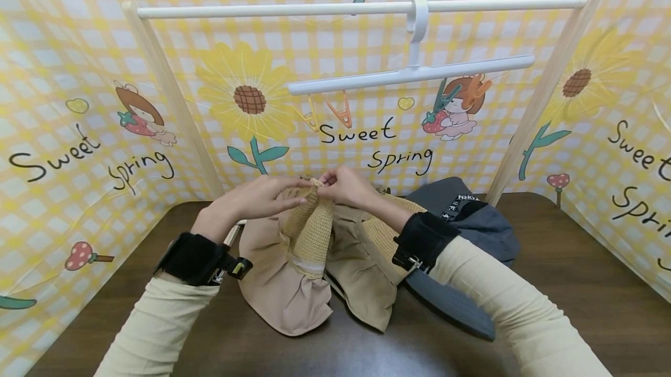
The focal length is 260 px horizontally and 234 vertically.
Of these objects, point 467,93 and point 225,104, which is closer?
point 467,93

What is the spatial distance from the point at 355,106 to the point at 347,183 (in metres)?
0.203

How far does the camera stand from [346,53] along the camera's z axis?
0.416m

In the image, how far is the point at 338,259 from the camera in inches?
19.39

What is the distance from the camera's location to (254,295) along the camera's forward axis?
45.0 cm

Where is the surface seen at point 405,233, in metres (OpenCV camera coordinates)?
(0.074, 0.062, 0.317)

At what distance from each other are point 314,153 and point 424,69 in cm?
28.4

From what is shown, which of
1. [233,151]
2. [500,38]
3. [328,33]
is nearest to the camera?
[328,33]

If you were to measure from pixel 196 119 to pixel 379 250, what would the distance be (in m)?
0.447

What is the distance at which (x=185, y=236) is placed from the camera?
0.286m

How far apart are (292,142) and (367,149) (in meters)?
0.165

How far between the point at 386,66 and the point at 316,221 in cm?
31.7

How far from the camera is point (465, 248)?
28.6 centimetres

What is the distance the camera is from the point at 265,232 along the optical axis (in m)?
0.528

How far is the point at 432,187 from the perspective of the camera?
67.4 cm

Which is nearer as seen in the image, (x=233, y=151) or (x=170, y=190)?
(x=233, y=151)

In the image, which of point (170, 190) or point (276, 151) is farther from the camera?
point (170, 190)

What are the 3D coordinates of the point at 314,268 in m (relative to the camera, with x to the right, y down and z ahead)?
(-0.050, 0.142, 0.407)

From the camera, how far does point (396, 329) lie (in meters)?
0.404

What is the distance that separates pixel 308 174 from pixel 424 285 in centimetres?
35.6

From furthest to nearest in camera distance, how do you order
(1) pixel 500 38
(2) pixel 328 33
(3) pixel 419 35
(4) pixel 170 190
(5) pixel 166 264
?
(4) pixel 170 190 > (1) pixel 500 38 > (2) pixel 328 33 > (3) pixel 419 35 > (5) pixel 166 264

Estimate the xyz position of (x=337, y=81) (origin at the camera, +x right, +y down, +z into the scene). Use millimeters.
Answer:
(-12, -175, 375)

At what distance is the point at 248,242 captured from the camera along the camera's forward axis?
0.528 meters
